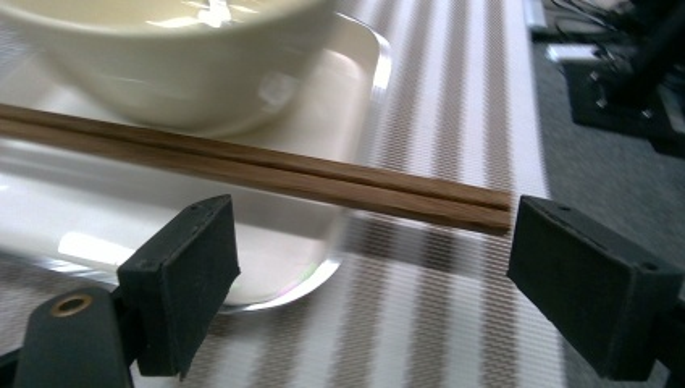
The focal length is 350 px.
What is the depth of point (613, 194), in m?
1.039
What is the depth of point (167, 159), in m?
0.118
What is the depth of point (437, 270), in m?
0.126
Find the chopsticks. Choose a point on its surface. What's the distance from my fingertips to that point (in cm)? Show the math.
Where the fingertips would meet: pixel (369, 220), depth: about 11.2 cm
Chopsticks: pixel (267, 172), depth: about 11.6 cm
Forward = object depth - fingertip depth = 11.6 - 11.2 = 0.4 cm
Right of the fingertips: about -3.3 cm
Down from the fingertips: about -1.6 cm
Distance = sqrt(forward^2 + right^2 + down^2) = sqrt(0.4^2 + (-3.3)^2 + (-1.6)^2) = 3.7 cm
